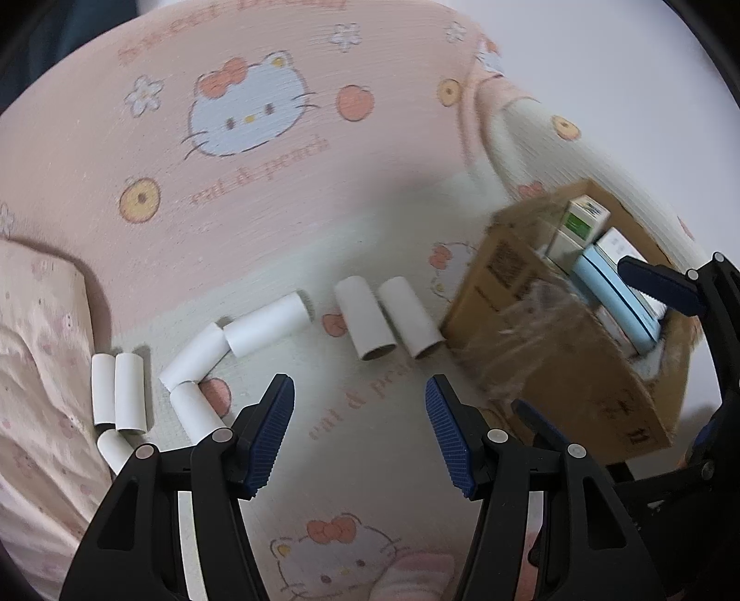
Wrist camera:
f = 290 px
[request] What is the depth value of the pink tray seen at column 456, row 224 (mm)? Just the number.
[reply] Not visible.
[request] Locate the pink cartoon-print mat and estimate the distance from the camera (mm).
[reply] column 259, row 194, 355 mm
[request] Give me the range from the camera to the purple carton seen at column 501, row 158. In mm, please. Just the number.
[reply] Not in this picture.
